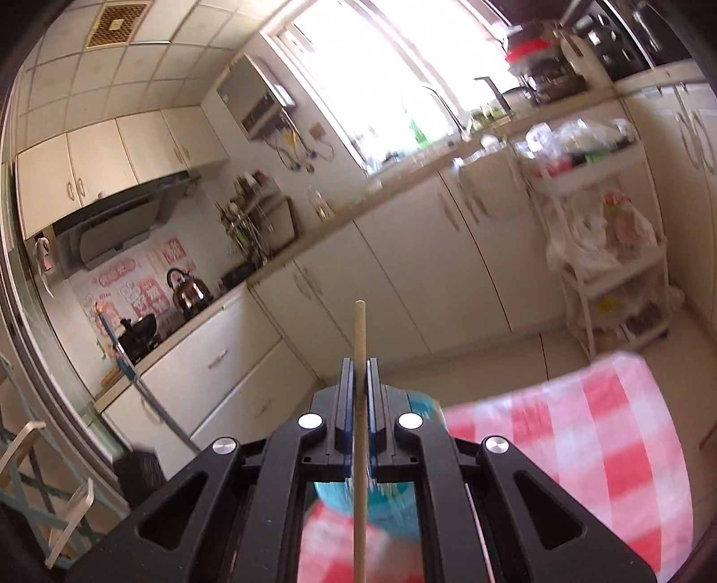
**Question:** Which of these is closer to the viewer: the point at (x=529, y=167) or the point at (x=447, y=285)?
**Answer:** The point at (x=529, y=167)

**Question:** Which of these is closer to the viewer: the point at (x=316, y=444) or the point at (x=199, y=346)?
**Answer:** The point at (x=316, y=444)

**Question:** Which of these is closer to the viewer: the point at (x=179, y=147) or the point at (x=478, y=160)?
**Answer:** The point at (x=478, y=160)

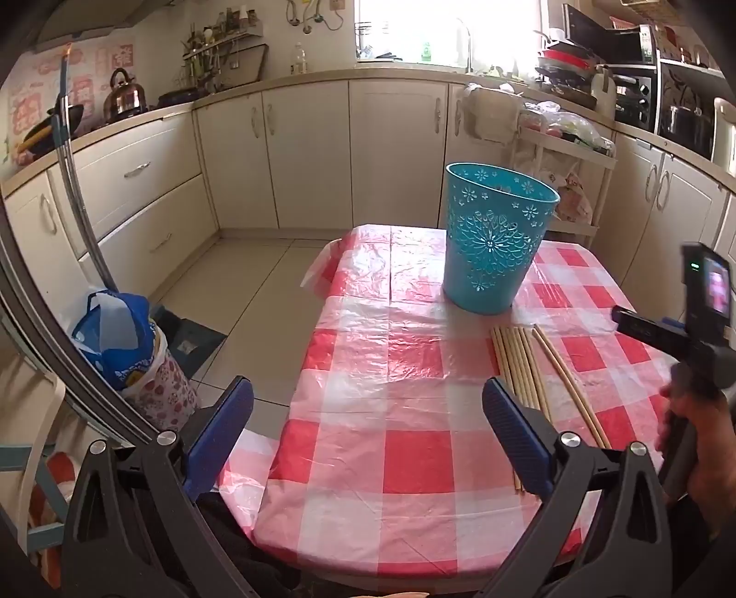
**Question:** Which of these is closer to the viewer: the point at (x=307, y=415) or the point at (x=352, y=542)?
**Answer:** The point at (x=352, y=542)

**Question:** Which of these is closer to the viewer: the point at (x=295, y=259) or the point at (x=559, y=309)?
**Answer:** The point at (x=559, y=309)

**Question:** Which of these is closer to the viewer: the point at (x=468, y=514) or the point at (x=189, y=219)?
**Answer:** The point at (x=468, y=514)

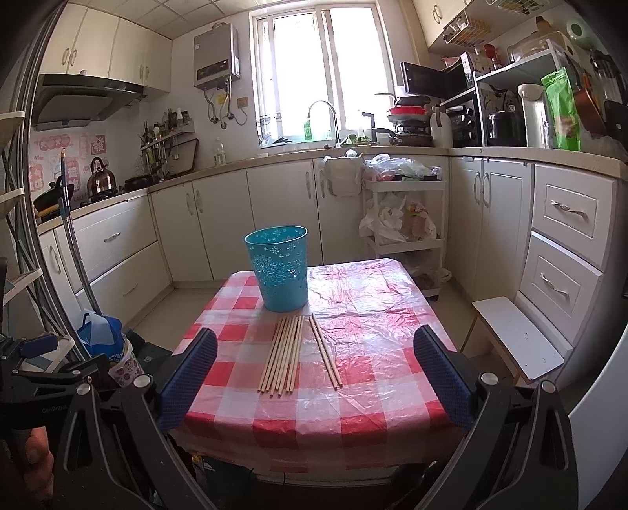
**Question:** Which of these is closer to the viewer: the point at (x=244, y=341) or the point at (x=430, y=133)?
**Answer:** The point at (x=244, y=341)

**Question:** Which of these is closer to the viewer: the point at (x=323, y=314) or the point at (x=366, y=98)?
**Answer:** The point at (x=323, y=314)

**Question:** Which of these is closer to the viewer: the point at (x=290, y=274) or the point at (x=375, y=236)?
**Answer:** The point at (x=290, y=274)

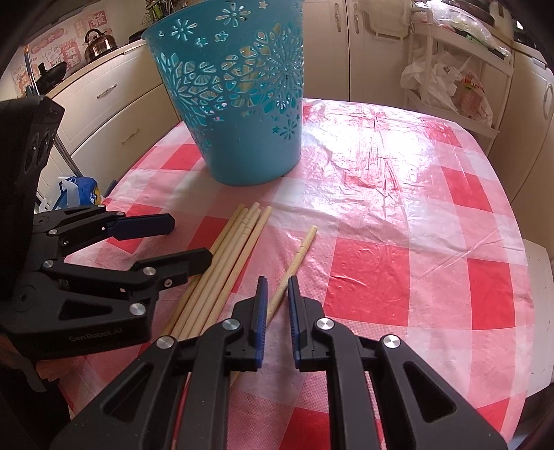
**Question:** Which of these is closer to the viewer: the point at (x=172, y=169) or the point at (x=302, y=65)?
**Answer:** The point at (x=302, y=65)

**Question:** Which of these is closer to the viewer: the point at (x=426, y=164) or the point at (x=344, y=269)?
**Answer:** The point at (x=344, y=269)

